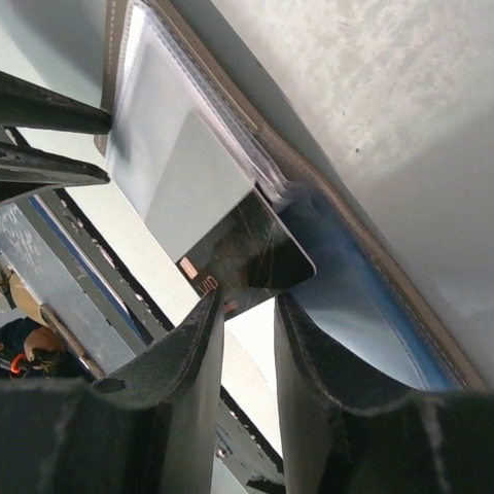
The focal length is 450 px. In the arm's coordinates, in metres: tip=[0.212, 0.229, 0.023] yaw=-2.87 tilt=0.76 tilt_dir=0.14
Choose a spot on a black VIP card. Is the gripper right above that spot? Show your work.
Black VIP card: pixel (245, 257)
Going straight down, the gripper lands at: (250, 295)
Error right in the picture ~ -0.002 m
Error up in the picture ~ 0.017 m
Picture right, in the arm's axes = (cos(yaw), sin(yaw)) = (cos(-2.87), sin(-2.87)) = (-0.963, -0.268)
Picture up, in the arm's axes = (-sin(yaw), cos(yaw)) = (0.268, -0.963)
Move = error right * picture right + error up * picture up = -0.002 * (-0.963, -0.268) + 0.017 * (0.268, -0.963) = (0.006, -0.016) m
Target = tip + move = (0.212, 0.229) + (0.006, -0.016) = (0.218, 0.213) m
Length of the move = sqrt(0.006**2 + (-0.016)**2) = 0.017 m
Lined up (within 0.02 m)? 0.017 < 0.02, so yes
